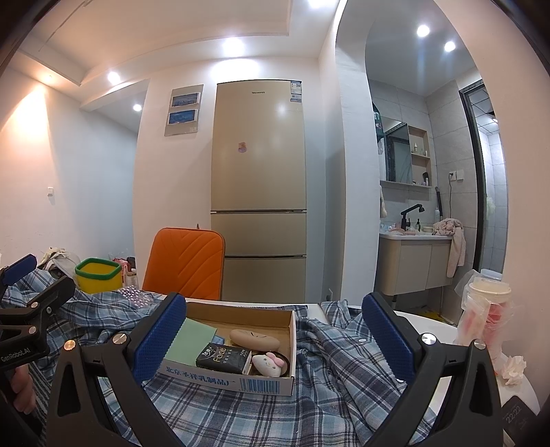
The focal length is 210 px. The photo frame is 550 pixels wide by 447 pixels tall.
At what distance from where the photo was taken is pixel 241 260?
1150mm

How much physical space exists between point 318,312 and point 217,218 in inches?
32.34

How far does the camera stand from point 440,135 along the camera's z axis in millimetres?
1473

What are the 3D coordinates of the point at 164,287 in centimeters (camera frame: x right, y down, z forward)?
(-38.1, 19.2, 63.7)

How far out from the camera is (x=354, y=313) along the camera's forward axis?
42.0 cm

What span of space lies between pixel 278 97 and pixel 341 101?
0.431 meters

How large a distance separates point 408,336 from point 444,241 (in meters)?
1.722

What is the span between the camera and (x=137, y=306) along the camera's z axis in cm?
40.6

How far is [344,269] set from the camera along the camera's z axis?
125.1cm

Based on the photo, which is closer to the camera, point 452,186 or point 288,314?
point 288,314

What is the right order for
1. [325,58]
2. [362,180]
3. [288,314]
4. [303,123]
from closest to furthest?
[288,314] < [303,123] < [362,180] < [325,58]

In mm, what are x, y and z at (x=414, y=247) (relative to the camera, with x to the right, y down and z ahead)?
(967, 109, 1230)

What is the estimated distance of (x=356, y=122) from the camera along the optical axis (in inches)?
45.91

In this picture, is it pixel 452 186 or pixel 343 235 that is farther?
pixel 452 186

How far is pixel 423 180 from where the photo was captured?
63.64 inches

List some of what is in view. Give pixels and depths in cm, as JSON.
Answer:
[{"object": "shallow cardboard box", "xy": [237, 380], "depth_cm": 21.4}, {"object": "green card", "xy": [191, 339], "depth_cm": 27.3}, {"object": "pink bow", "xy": [278, 360], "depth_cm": 25.8}]

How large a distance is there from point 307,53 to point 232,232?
5.840 ft

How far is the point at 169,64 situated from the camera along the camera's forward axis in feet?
4.709
